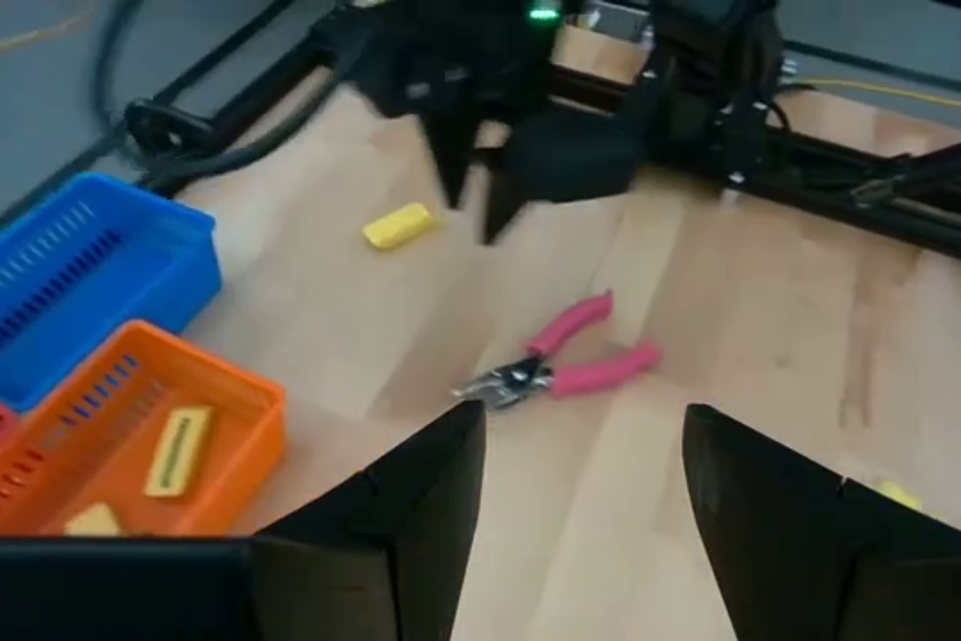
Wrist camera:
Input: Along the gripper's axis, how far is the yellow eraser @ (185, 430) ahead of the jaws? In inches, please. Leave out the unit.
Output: 8.0
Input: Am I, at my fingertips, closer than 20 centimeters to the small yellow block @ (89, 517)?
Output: No.
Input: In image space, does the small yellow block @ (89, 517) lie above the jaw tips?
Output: No.
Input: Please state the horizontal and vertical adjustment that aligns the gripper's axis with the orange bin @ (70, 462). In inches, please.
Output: left by 10.5 / down by 4.9
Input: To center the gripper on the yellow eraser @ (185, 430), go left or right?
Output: left
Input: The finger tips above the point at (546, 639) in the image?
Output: Yes.
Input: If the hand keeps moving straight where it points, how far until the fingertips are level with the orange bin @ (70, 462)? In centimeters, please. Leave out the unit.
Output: 17.6
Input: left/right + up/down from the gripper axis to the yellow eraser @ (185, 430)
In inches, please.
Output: left by 8.5 / down by 4.7
